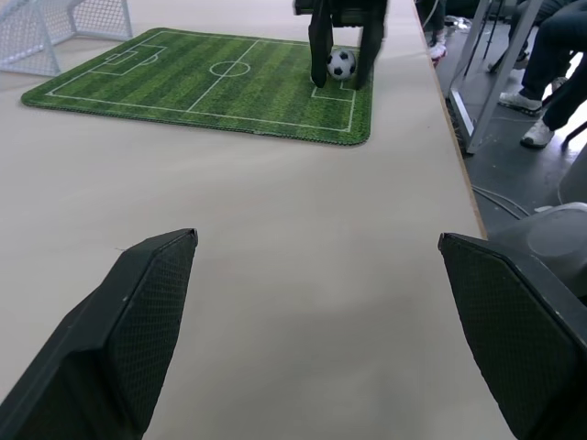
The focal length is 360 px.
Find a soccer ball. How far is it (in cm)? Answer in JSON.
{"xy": [341, 63], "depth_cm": 26.7}
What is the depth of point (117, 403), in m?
0.061
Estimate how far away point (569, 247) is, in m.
0.335
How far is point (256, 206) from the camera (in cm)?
16.5
